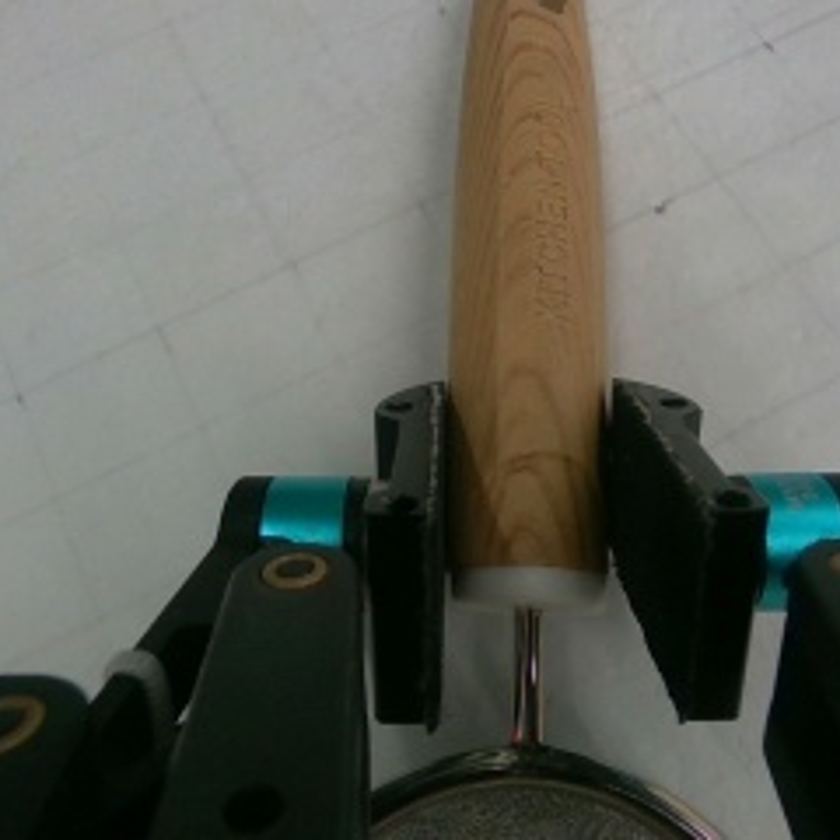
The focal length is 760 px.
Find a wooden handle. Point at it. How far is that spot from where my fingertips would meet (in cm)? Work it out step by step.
Where the fingertips would meet: at (510, 463), depth ≈ 11.2 cm
Wooden handle: at (526, 257), depth ≈ 9.4 cm
Ahead = object depth - fingertip depth = 9.4 - 11.2 = -1.8 cm
Right of the fingertips ≈ 0.1 cm
Down from the fingertips ≈ -2.6 cm
Distance = √(ahead² + right² + down²) = √((-1.8)² + 0.1² + (-2.6)²) = 3.2 cm
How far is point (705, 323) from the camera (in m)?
0.120
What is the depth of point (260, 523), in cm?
7.3
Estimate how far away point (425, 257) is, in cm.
12.6
